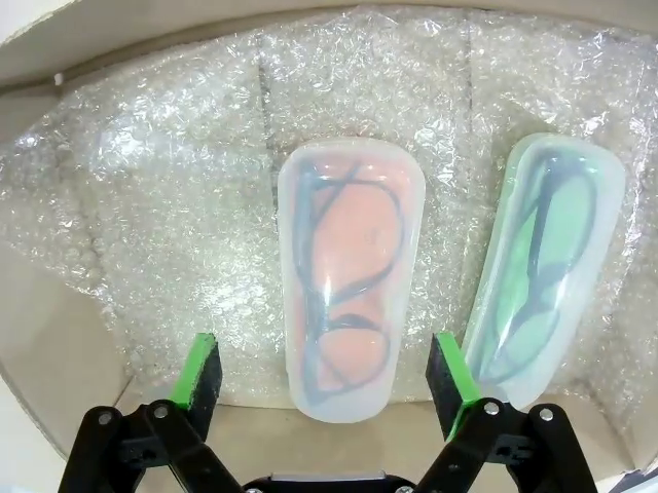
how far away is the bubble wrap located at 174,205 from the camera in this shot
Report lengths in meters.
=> 0.182m
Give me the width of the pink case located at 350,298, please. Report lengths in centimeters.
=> 6.7cm
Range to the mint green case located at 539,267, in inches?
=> 6.4in
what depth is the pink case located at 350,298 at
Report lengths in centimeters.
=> 18.4cm
